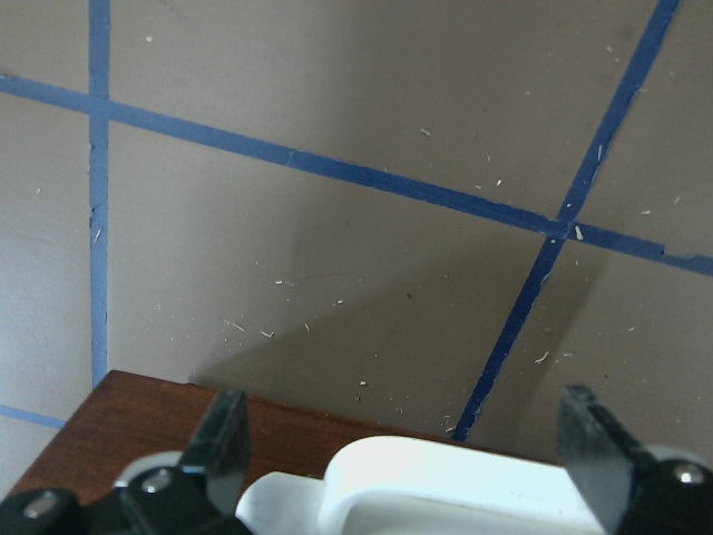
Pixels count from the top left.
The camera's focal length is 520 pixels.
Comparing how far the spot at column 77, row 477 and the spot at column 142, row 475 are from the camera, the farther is the spot at column 77, row 477.
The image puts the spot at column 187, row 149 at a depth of 26 cm.
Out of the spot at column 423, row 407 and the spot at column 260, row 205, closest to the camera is the spot at column 260, row 205.
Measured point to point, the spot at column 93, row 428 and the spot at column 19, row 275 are 10 cm apart.
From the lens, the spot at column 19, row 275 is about 31 cm away.
